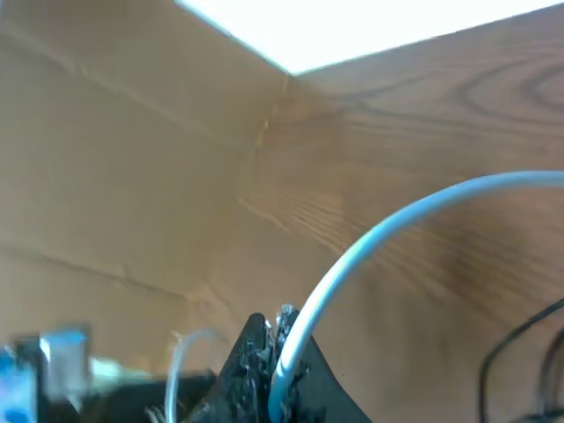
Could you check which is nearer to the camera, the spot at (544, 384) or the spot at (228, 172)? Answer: The spot at (544, 384)
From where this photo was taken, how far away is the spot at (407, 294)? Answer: 44.6 centimeters
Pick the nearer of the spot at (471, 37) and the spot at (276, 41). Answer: The spot at (471, 37)
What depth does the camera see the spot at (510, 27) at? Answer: 46.3 centimeters
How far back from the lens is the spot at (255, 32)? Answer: 81.0 centimeters
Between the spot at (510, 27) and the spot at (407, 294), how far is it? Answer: 34.1 centimeters
